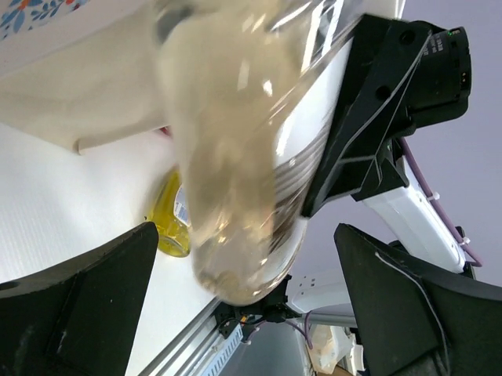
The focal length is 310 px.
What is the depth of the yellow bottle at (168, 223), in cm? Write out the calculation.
True size ~ 11.7 cm
Edges: (162, 187), (174, 256)
Size in pixels = sqrt((174 - 162)**2 + (256 - 187)**2) = 70 px
Depth = focal length * true size / size in pixels = 310 * 11.7 / 70 = 51.8 cm
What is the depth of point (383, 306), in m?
0.098
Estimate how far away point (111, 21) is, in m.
0.222
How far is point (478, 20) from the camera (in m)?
0.608
